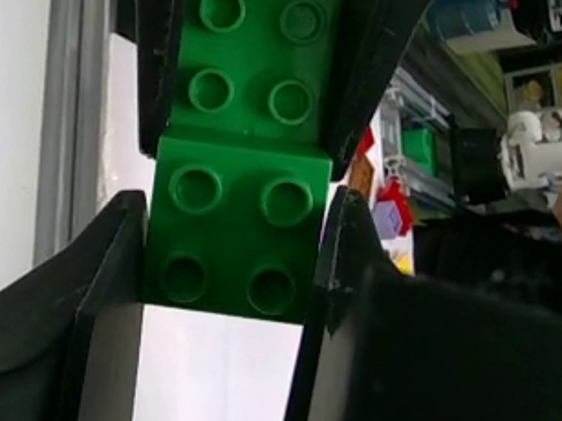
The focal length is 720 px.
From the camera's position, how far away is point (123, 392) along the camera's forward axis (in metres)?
0.117

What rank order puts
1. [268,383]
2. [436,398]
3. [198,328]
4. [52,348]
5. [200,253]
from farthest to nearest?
[268,383] → [198,328] → [200,253] → [52,348] → [436,398]

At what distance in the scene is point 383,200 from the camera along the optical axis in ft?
2.721

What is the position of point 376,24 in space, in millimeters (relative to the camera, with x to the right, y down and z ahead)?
(17, -33, 126)

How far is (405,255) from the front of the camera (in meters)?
0.880

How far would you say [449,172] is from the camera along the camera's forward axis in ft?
3.558

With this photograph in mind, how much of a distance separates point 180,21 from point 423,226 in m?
1.013

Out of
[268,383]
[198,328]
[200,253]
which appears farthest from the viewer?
[268,383]

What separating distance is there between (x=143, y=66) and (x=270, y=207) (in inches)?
1.36

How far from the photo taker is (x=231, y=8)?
13.9cm

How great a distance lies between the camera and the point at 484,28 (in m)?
4.135

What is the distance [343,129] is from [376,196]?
2.290 ft

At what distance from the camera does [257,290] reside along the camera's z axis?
13.4cm

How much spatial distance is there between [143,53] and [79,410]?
0.069 metres

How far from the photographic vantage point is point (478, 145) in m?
1.086

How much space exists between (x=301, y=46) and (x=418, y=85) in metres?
0.875

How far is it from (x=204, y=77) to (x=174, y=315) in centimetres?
36.5

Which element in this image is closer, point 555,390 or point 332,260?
point 555,390

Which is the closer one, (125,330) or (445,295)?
(445,295)

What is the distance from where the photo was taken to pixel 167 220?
0.428ft

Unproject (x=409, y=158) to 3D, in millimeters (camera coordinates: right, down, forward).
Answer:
(162, -69, 935)

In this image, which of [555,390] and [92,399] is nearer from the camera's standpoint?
[555,390]

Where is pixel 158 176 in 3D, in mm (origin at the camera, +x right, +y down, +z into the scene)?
(-22, -6, 129)
